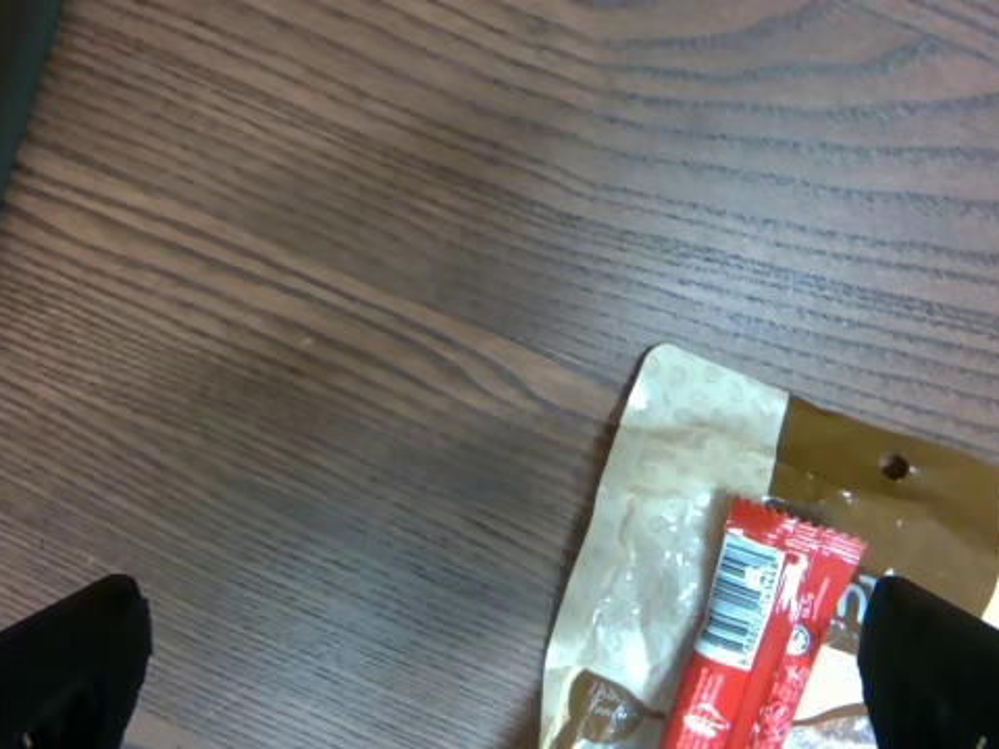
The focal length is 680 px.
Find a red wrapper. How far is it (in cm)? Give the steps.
Position in the image: (787, 562)
Endpoints: (703, 624), (815, 656)
Size in pixels = √((815 − 703)² + (656 − 624)²) = 116 px
Physical size ≈ 2.9 cm
Depth = focal length × physical size ÷ size in pixels = 680 × 2.9 ÷ 116 = 17.0 cm
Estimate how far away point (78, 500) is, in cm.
21.4
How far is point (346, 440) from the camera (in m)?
0.207
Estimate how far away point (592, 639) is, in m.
0.200
